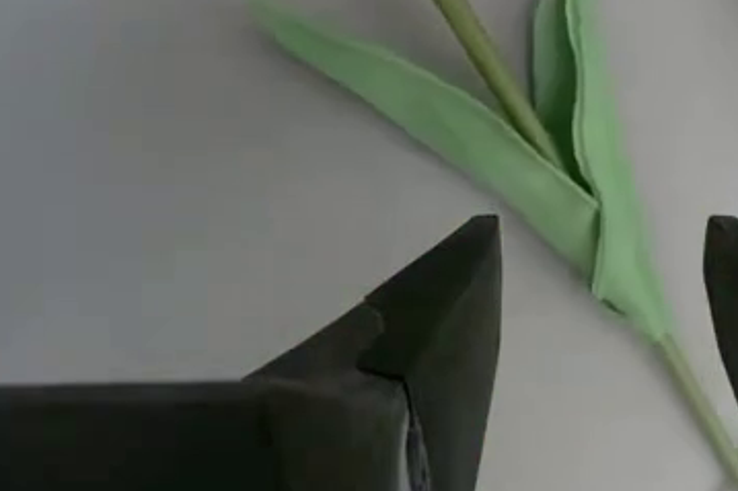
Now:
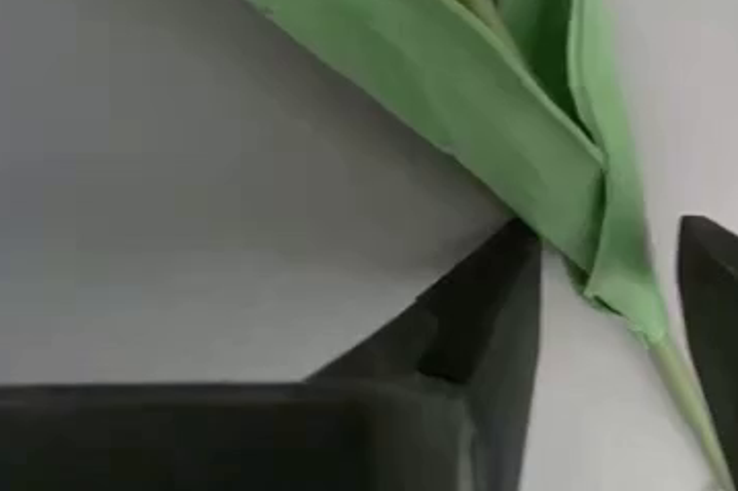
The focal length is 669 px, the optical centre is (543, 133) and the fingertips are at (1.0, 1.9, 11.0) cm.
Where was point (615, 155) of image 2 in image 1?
[608, 200]
